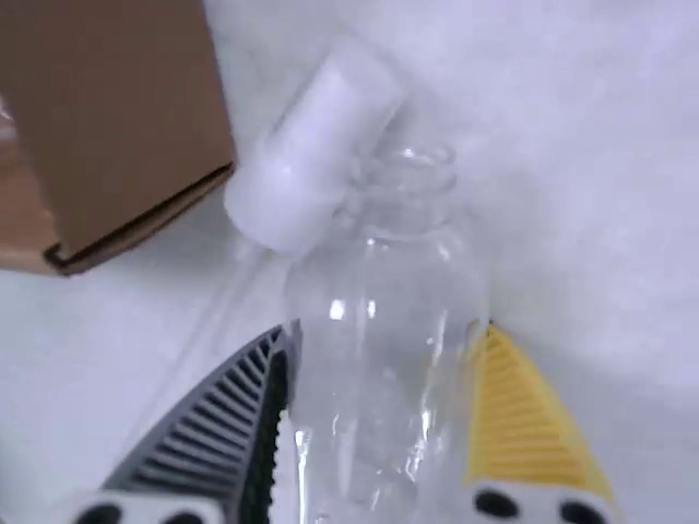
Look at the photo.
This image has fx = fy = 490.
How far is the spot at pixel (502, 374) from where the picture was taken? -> About 4.6 inches.
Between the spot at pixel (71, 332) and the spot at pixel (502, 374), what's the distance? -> About 6.8 inches.
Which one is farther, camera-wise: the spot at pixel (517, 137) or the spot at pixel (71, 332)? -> The spot at pixel (71, 332).
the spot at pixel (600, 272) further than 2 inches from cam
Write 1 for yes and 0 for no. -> 1
